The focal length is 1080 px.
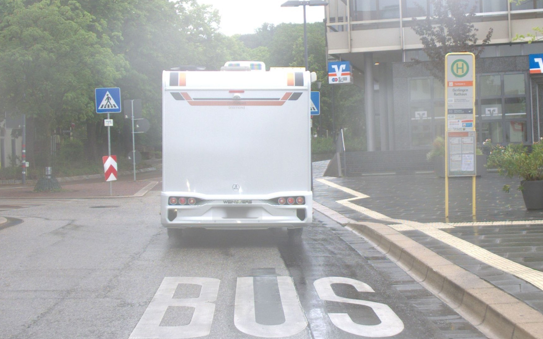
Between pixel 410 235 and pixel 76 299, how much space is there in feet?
21.8

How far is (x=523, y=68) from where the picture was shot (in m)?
45.8

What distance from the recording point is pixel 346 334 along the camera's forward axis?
8822 millimetres

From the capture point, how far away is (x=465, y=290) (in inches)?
416

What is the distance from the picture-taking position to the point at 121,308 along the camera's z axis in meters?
10.3

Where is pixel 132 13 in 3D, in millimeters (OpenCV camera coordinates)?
(-6949, -7761, 53933)

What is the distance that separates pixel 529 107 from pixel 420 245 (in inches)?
1286

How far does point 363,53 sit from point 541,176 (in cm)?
3361

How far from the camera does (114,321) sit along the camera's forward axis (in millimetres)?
9546

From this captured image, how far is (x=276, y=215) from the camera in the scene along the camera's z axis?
1564 centimetres

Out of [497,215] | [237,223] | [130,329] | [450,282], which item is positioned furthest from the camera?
[497,215]

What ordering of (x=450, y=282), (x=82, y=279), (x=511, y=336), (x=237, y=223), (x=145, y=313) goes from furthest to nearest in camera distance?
(x=237, y=223) > (x=82, y=279) > (x=450, y=282) > (x=145, y=313) > (x=511, y=336)

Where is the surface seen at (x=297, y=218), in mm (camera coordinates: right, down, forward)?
(376, 711, 15678)

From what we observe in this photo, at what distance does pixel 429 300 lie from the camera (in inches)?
425

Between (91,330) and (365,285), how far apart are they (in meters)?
3.95

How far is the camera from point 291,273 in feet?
42.2

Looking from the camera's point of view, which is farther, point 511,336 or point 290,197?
point 290,197

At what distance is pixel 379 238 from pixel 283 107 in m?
2.87

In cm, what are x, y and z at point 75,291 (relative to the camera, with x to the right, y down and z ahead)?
(-208, 129, 1148)

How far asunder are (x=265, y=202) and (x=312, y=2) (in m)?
19.5

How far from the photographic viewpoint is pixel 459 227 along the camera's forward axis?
659 inches

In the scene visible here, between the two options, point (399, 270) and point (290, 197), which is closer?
point (399, 270)

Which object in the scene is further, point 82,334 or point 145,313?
point 145,313
